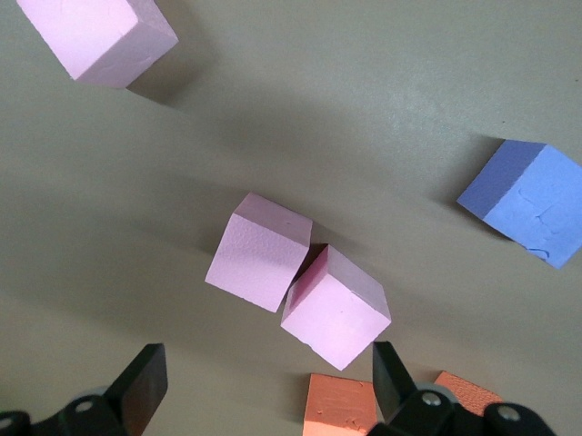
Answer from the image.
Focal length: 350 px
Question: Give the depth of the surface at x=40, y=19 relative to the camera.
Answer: roughly 227 millimeters

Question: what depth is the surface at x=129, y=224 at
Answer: roughly 329 millimeters

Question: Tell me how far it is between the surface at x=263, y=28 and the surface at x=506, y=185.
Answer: roughly 207 millimeters

